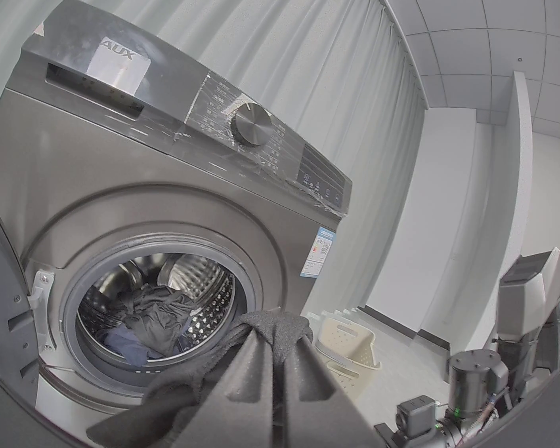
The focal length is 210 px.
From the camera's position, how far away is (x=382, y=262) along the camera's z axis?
2333mm

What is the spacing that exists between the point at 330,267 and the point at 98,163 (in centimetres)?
162.5

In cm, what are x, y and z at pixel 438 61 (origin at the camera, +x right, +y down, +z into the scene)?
(185.3, -184.2, 159.6)

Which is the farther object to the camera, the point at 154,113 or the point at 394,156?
the point at 394,156

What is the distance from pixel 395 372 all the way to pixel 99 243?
5.782 feet

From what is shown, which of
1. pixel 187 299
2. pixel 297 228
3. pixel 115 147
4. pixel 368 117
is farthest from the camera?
pixel 368 117

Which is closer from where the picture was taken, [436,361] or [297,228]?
[297,228]

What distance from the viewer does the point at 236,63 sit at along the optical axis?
71.5 centimetres

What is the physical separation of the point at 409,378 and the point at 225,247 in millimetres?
1680

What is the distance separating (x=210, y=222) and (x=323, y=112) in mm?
1110

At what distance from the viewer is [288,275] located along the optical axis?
0.404 metres

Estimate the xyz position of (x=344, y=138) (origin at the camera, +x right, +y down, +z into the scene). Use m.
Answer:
(0.431, -0.566, 1.279)

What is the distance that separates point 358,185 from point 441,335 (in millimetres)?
2101

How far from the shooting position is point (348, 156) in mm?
1353

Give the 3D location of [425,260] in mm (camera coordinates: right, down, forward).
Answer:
(1680, 429, 2081)

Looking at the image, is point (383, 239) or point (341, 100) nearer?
point (341, 100)

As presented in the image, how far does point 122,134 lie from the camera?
17.4cm

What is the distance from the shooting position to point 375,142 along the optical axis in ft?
5.127

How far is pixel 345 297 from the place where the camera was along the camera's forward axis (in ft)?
6.488

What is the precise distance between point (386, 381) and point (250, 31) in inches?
81.57

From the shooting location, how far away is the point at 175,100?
192 millimetres

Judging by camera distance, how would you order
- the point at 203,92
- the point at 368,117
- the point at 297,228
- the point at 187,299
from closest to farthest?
the point at 203,92 < the point at 297,228 < the point at 187,299 < the point at 368,117

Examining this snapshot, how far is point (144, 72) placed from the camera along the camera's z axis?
16.2 cm
